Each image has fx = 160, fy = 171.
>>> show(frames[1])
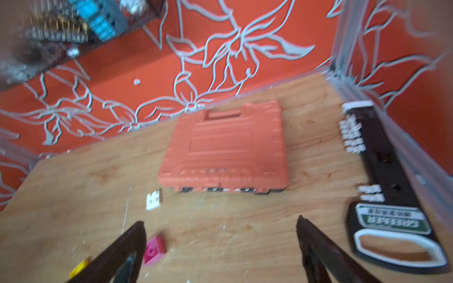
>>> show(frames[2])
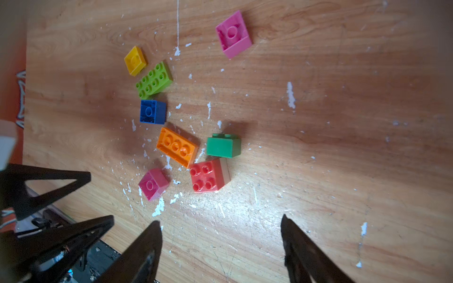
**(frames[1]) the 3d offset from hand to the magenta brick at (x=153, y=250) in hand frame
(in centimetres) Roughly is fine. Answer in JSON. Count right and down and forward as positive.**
{"right_cm": -13, "down_cm": 22, "forward_cm": 11}

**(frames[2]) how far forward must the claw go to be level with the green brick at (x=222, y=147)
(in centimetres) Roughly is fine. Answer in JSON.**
{"answer_cm": 9}

